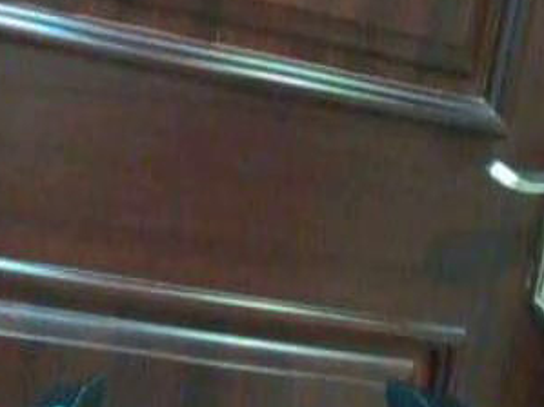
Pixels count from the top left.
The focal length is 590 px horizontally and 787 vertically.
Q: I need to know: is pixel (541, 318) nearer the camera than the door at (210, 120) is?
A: no
